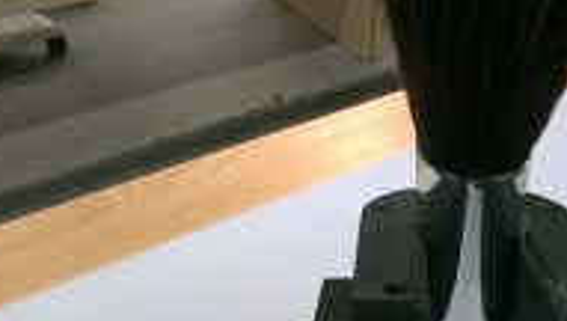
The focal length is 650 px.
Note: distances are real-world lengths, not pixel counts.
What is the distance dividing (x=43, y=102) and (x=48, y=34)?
0.216m

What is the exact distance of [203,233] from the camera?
1.375ft

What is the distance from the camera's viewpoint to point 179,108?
1.693 metres

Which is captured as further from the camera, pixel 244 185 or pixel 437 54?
pixel 244 185

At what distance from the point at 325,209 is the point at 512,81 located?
36.6 cm

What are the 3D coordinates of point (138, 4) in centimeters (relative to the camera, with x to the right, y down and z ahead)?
(-44.2, -48.6, 217.7)

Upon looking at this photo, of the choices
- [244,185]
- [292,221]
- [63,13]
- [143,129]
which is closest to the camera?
[292,221]

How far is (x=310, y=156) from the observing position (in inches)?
20.19

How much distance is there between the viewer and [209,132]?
5.293 feet

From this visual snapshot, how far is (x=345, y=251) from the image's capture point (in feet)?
1.314

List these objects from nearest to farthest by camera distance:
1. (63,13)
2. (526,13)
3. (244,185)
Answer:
(526,13) < (244,185) < (63,13)

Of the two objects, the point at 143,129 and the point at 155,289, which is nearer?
the point at 155,289

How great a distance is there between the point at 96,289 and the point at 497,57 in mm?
354

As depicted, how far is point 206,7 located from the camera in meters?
2.149

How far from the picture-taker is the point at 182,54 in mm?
1911

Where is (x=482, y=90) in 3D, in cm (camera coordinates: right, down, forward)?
(2.3, -0.8, 7.2)

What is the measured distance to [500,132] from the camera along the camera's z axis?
0.075 meters

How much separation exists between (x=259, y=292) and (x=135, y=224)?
0.122 metres

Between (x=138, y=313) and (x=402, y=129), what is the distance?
0.269 metres

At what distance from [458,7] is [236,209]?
40.6cm

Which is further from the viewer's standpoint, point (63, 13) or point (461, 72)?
point (63, 13)

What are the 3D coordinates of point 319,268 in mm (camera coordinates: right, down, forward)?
(22, 66, 389)

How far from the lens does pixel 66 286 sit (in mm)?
390
